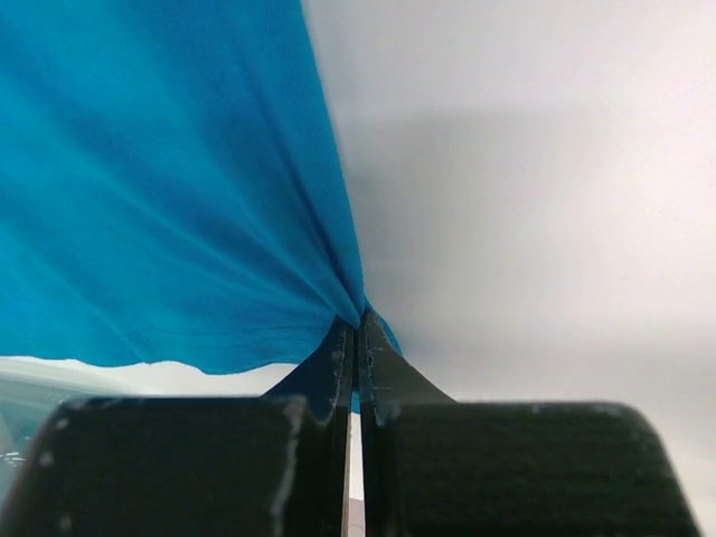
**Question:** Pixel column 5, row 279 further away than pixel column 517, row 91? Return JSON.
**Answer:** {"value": true}

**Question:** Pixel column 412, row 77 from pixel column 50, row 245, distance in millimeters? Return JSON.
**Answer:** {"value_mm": 143}

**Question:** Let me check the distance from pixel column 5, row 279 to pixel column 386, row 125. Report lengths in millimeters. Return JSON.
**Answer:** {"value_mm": 180}

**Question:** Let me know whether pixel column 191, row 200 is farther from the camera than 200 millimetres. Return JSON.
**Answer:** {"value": false}

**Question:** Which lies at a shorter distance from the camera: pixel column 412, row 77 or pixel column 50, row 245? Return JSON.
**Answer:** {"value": "pixel column 412, row 77"}

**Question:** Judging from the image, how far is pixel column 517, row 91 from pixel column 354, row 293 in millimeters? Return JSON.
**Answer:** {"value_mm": 75}

